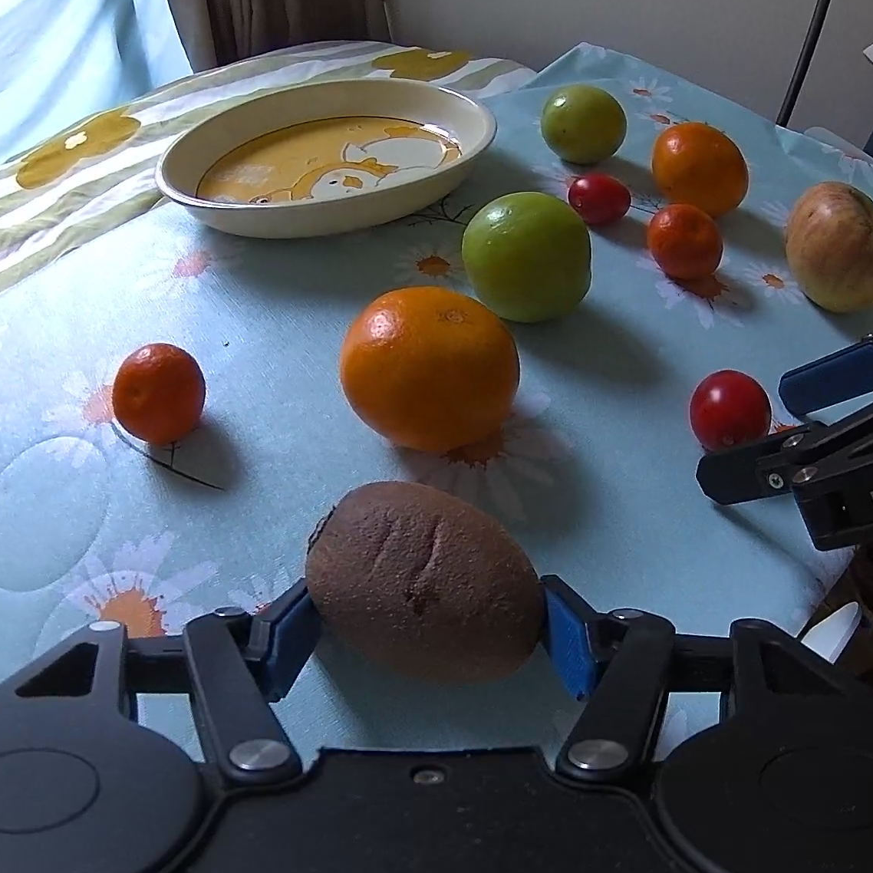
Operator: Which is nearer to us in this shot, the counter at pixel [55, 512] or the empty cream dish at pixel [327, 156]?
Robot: the counter
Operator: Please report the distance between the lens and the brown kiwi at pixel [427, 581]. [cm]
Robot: around 12.8 cm
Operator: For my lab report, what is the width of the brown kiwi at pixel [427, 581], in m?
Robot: around 0.061 m
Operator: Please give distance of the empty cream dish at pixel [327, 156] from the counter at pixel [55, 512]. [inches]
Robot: around 10.4 in
